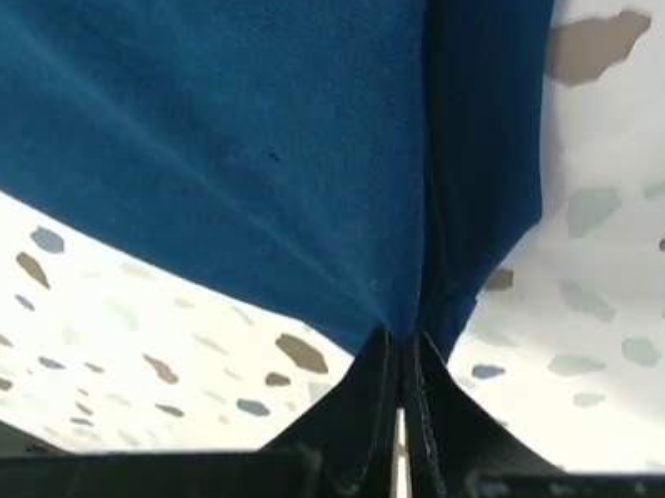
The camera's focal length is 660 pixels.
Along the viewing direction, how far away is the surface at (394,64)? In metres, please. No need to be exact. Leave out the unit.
0.13
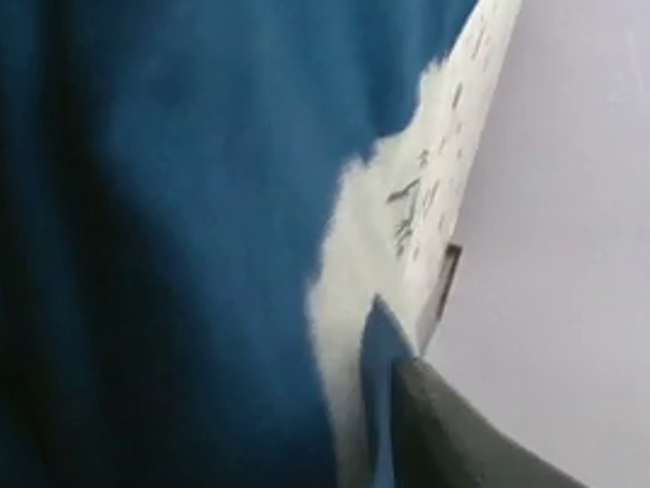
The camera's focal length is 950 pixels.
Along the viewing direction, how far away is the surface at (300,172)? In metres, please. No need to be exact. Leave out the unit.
0.11
